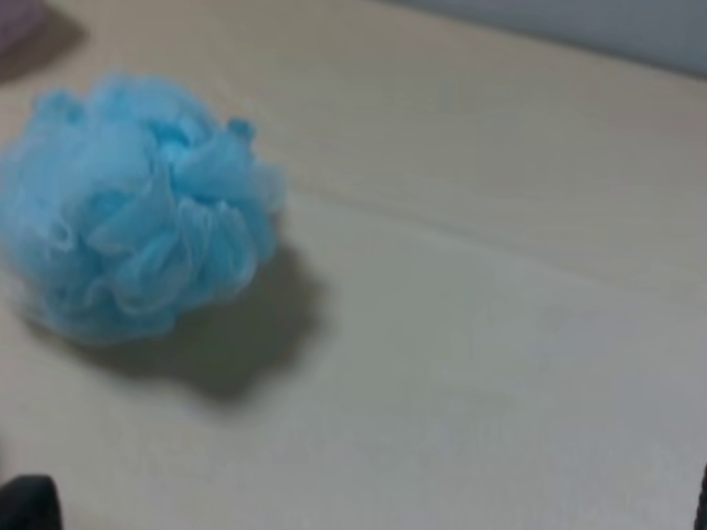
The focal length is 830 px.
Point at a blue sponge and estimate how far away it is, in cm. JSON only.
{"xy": [121, 218], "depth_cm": 36.8}
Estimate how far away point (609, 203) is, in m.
0.59
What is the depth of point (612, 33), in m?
0.68
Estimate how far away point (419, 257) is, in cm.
53.0
